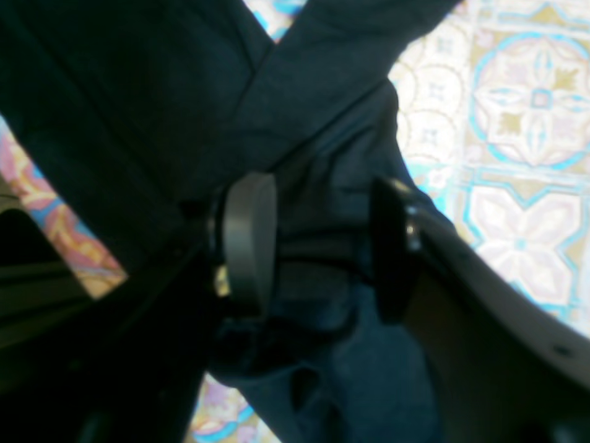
In camera coordinates, the spot at (x=587, y=212) has a depth of 7.5 inches.
In camera coordinates, the spot at (x=143, y=199) has a depth of 7.7 inches.
In camera coordinates, the spot at (x=181, y=27) has a depth of 7.8 inches.
